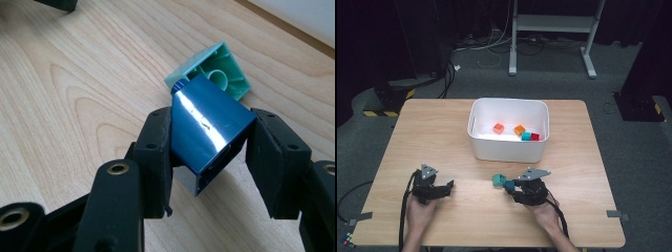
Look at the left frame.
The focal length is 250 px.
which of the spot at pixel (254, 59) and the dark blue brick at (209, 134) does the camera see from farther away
The spot at pixel (254, 59)
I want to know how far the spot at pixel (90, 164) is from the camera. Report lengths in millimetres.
147 millimetres
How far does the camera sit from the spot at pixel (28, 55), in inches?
8.3 inches
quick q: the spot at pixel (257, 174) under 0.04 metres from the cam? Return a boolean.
False
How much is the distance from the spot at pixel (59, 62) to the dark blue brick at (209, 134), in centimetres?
15.8 centimetres
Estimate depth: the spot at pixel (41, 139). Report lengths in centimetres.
16.3 centimetres
